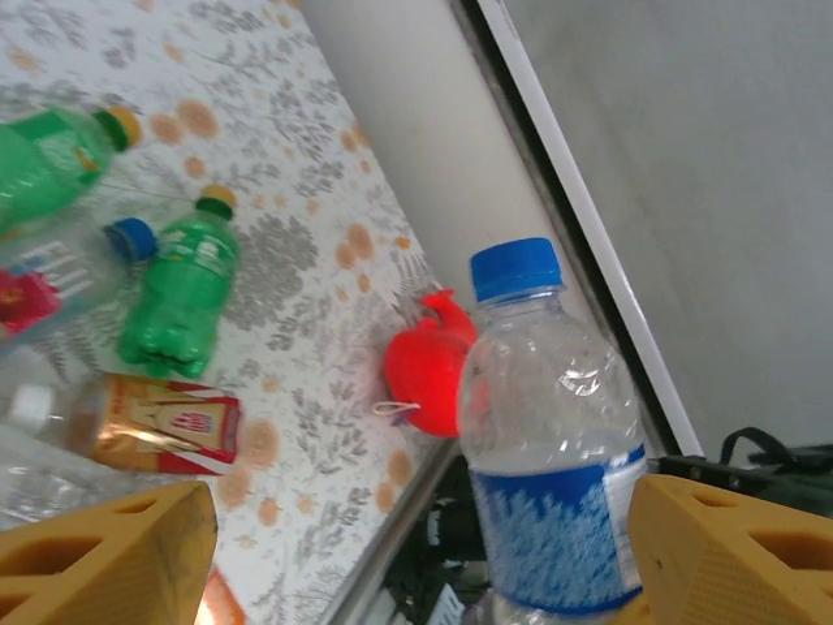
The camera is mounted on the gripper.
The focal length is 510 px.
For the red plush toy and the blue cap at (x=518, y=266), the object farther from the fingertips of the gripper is the red plush toy.
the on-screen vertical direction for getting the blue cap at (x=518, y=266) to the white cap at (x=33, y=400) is down
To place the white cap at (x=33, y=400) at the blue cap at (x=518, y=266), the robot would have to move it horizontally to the right in the image.
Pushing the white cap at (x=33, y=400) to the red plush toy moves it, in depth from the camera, farther
